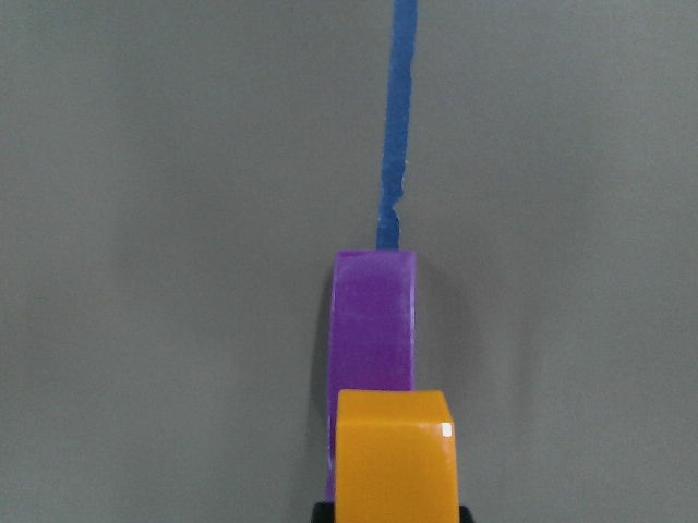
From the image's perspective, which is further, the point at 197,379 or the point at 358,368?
the point at 197,379

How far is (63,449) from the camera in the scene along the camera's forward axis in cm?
23.7

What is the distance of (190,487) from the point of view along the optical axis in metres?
0.229

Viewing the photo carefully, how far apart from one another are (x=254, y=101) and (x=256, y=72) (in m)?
0.012

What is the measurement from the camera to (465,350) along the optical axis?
0.210 m

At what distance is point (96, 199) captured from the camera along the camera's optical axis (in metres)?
0.228

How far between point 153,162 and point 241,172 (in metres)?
0.041

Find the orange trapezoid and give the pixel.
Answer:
(393, 451)

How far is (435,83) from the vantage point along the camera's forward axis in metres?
0.207

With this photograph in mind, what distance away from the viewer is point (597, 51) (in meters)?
0.198

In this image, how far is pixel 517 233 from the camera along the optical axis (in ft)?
0.674

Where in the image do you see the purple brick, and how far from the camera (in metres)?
(373, 328), 0.183 metres

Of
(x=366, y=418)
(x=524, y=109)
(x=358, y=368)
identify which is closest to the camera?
(x=366, y=418)

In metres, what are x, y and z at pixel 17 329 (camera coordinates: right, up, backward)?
(-0.156, -0.033, -0.237)

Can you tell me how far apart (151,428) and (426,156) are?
17.3 centimetres

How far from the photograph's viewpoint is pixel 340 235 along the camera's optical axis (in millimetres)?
215

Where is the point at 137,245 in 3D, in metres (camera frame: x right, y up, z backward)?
(-0.095, 0.006, -0.227)

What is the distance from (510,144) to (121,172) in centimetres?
16.9

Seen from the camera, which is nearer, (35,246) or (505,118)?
(505,118)
